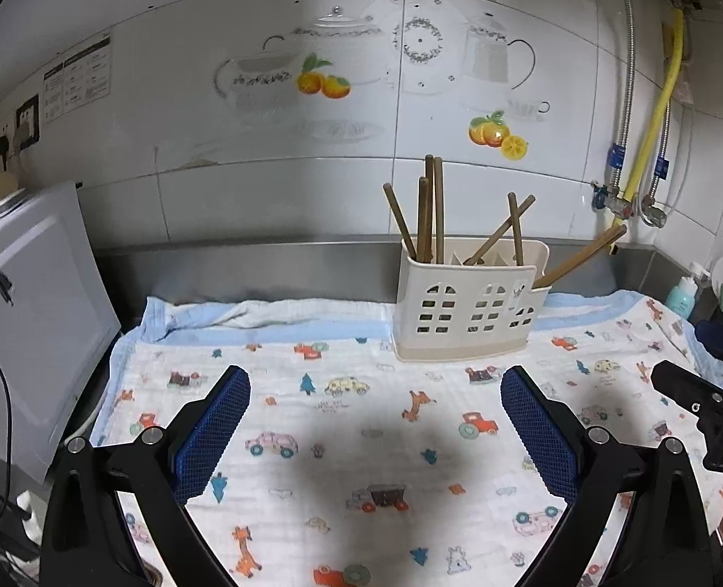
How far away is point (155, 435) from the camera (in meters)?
0.066

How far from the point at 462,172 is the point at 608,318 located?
15.41 inches

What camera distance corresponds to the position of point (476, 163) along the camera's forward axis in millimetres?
389

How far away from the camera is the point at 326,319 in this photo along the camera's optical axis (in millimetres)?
434

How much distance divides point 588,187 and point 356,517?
22.93 inches

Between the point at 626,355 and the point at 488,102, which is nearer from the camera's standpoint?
the point at 488,102

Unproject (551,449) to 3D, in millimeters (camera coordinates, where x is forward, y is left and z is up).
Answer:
(68, -53, -45)

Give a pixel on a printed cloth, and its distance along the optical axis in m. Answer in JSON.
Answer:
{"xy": [362, 434], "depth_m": 0.298}

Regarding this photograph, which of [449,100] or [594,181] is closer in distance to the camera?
[449,100]

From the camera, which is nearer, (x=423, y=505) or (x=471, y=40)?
(x=423, y=505)

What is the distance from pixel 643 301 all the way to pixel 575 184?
11.75 inches

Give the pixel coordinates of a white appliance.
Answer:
(27, 318)

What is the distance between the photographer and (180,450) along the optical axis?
6.5 cm

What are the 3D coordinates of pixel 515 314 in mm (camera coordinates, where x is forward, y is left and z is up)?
(357, -192, -28)

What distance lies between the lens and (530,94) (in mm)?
329

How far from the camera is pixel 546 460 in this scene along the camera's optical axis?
0.069m

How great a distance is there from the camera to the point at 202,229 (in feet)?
1.320

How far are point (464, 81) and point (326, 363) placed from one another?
0.405m

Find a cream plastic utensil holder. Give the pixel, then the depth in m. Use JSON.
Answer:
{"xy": [466, 307], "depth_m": 0.339}

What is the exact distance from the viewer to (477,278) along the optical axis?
31.4 centimetres
